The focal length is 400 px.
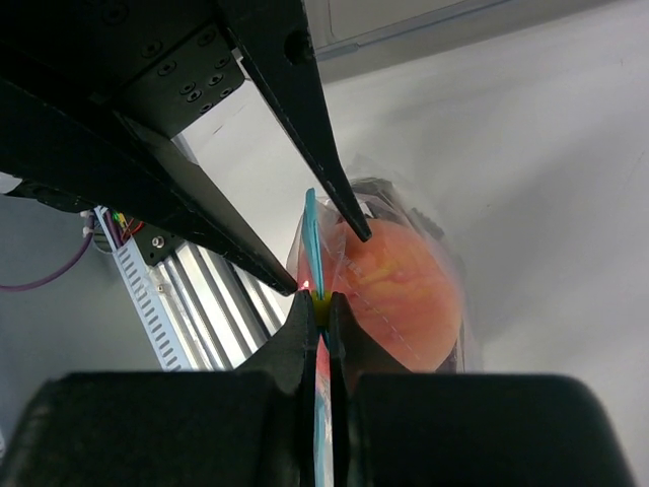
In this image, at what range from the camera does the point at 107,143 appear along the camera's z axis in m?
0.09

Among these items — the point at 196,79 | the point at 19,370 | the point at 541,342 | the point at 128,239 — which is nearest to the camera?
the point at 196,79

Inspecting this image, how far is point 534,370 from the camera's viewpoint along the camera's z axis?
1.000 feet

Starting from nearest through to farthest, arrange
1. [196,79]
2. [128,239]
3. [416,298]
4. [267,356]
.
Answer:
[267,356] → [196,79] → [416,298] → [128,239]

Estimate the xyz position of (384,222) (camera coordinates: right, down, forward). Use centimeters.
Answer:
(2.5, -1.1, 17.8)

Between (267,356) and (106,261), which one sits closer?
(267,356)

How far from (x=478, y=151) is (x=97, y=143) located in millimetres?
304

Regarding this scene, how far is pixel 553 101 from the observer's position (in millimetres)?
309

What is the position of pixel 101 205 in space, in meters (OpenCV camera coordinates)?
(-0.060, -0.011, 0.104)

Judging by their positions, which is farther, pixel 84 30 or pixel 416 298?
pixel 416 298

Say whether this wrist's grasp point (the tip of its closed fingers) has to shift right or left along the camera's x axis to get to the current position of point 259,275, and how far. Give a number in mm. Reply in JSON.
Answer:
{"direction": "left", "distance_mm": 24}

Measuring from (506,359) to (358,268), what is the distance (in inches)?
8.47

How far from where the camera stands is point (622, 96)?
0.954 ft

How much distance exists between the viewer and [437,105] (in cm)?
34.6

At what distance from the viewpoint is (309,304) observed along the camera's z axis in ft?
0.42

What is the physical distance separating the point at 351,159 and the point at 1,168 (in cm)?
31.3

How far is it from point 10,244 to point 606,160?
0.76m

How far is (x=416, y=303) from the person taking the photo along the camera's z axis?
0.16 meters

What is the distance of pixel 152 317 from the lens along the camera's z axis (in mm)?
469

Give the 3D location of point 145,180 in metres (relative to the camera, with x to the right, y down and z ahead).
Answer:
(-0.048, -0.018, 0.105)

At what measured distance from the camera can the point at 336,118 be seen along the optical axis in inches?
15.17

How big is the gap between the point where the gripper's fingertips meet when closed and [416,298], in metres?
0.04

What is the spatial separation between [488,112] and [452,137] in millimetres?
34

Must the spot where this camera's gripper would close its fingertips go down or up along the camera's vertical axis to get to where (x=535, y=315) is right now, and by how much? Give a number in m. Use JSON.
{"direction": "down", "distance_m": 0.033}

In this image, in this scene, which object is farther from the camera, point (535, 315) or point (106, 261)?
point (106, 261)

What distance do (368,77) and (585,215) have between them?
22.1 centimetres

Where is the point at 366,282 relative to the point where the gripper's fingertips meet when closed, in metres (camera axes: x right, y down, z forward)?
(0.017, -0.005, 0.011)
